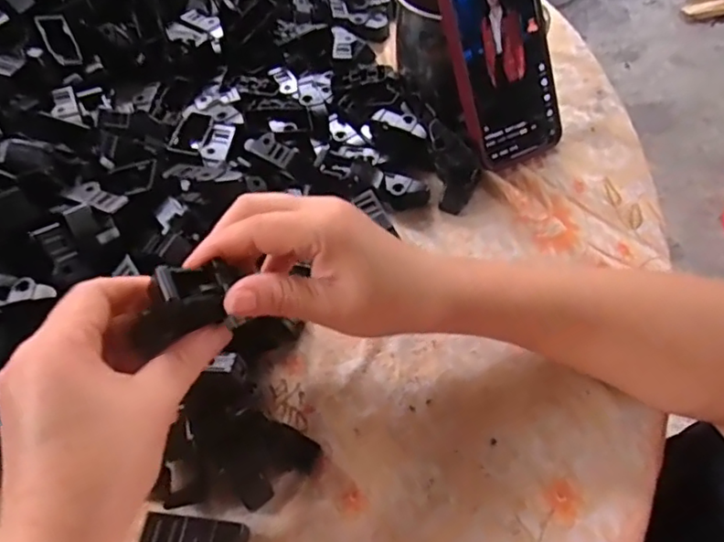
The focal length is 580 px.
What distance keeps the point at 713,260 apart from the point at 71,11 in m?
1.272

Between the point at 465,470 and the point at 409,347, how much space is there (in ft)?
0.256

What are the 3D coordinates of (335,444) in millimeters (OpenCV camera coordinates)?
(-14, 94, 319)

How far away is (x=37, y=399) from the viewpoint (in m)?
0.219

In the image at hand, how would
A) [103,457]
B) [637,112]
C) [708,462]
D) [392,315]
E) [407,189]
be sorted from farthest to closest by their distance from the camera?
[637,112], [407,189], [708,462], [392,315], [103,457]

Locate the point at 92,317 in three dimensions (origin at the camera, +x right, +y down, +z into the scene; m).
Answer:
(-0.112, 0.019, 0.243)

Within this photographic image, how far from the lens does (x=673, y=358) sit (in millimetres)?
298

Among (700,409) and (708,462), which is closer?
(700,409)

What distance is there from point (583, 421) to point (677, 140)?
1.265 meters

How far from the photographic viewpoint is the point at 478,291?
0.961ft

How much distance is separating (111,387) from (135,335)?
3.1 cm

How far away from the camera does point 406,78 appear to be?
46.5 cm

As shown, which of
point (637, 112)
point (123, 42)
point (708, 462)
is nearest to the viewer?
point (708, 462)

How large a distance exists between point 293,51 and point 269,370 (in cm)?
28.6

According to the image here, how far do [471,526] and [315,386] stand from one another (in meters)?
0.111

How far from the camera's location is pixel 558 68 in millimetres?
495

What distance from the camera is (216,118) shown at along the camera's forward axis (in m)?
0.422

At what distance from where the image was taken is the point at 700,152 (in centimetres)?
131.9

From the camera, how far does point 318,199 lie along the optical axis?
0.934ft

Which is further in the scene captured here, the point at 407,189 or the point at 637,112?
the point at 637,112

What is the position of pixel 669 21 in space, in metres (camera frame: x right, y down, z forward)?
(0.790, -0.641, 1.431)

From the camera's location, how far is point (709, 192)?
50.19 inches

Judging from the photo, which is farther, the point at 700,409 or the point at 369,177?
the point at 369,177
